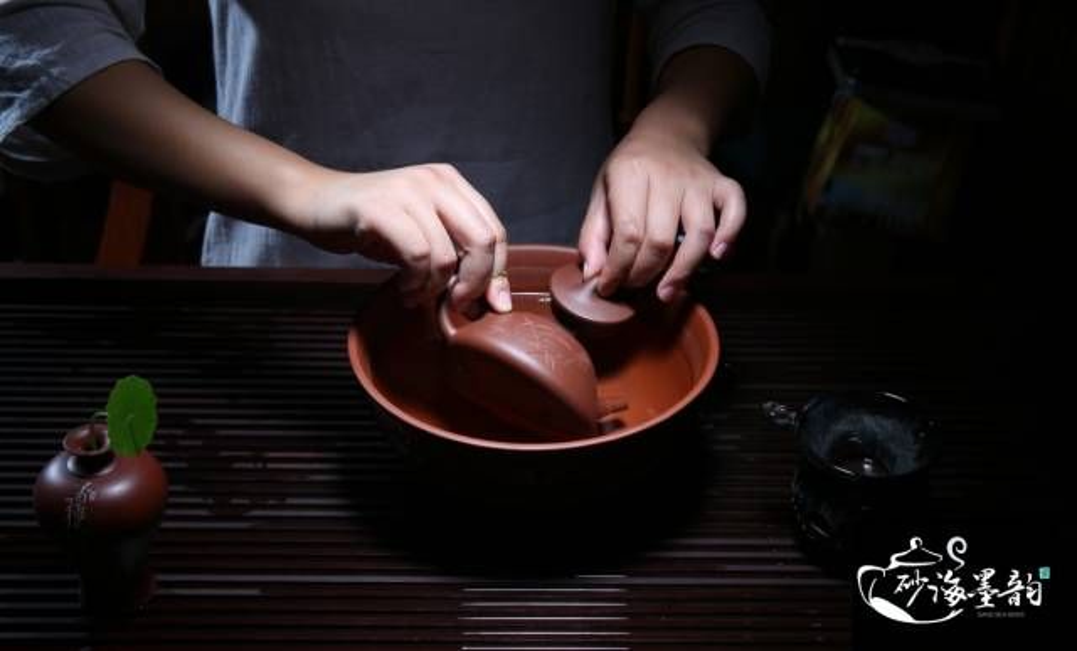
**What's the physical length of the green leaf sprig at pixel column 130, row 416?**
42 mm

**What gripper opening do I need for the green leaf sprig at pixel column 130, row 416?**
26 mm

